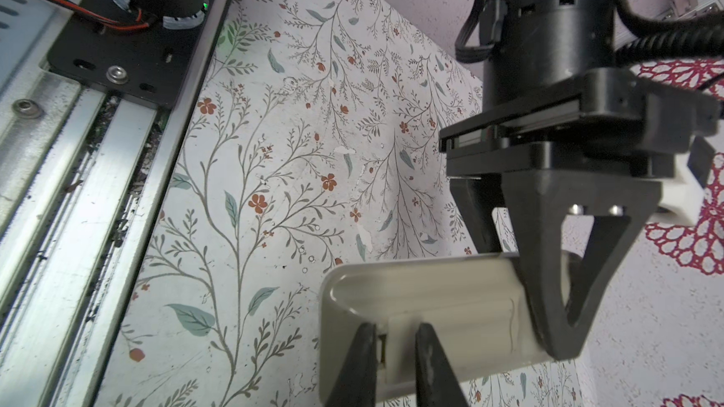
> Where does the battery cover at (459,327) sit, left or right, with respect to the gripper?
Right.
> Report the depth value at the remote at (402,349). No need to be exact. Write numbers in words.
Four inches.
> If I'm looking through this camera, how far away is the battery cover at (459,327)? No need to be exact. Write numbers in words.
Four inches.
